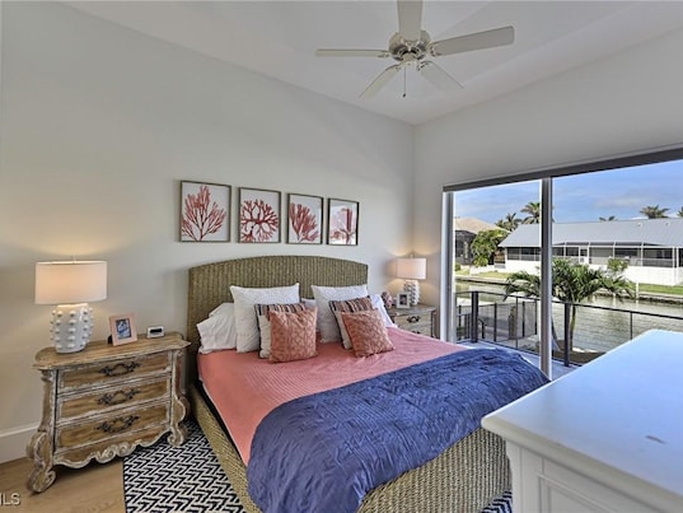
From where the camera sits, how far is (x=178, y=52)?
291 cm

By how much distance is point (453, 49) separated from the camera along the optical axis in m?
2.04

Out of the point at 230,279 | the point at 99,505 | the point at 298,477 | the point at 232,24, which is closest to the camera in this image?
the point at 298,477

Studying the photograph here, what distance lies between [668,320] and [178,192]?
13.5ft

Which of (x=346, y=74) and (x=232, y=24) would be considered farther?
(x=346, y=74)

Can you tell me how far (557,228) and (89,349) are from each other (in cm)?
397

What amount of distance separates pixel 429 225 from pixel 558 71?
2014mm

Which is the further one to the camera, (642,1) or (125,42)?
(125,42)

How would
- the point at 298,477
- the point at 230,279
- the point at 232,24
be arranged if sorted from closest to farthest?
the point at 298,477, the point at 232,24, the point at 230,279

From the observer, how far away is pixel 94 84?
2.58 metres

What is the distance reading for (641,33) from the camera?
258 centimetres

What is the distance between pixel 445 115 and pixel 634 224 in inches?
90.2

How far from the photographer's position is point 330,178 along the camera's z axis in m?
3.80

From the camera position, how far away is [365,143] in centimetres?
410

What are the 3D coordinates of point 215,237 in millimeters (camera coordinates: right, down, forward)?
(-1115, -169, 3075)

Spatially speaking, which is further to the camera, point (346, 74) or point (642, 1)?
point (346, 74)

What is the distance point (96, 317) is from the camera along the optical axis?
2.58m

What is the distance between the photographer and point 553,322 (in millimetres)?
3316

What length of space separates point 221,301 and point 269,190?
3.73ft

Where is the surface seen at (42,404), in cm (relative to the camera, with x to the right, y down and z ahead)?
(-192, 95, 225)

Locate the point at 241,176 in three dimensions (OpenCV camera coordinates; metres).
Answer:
(-0.93, -0.74, 3.21)

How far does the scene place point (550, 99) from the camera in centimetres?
324

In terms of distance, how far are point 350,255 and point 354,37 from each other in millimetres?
2120
